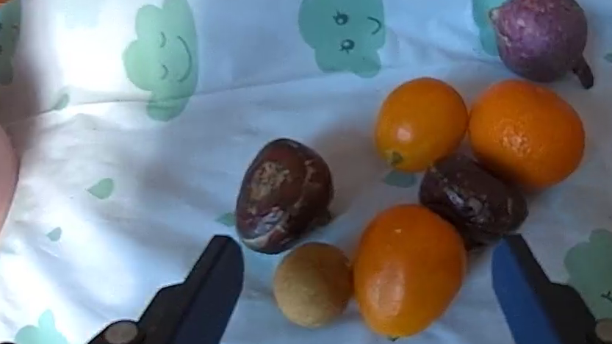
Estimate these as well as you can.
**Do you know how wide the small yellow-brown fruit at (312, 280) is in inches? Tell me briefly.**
Best guess: 0.9 inches.

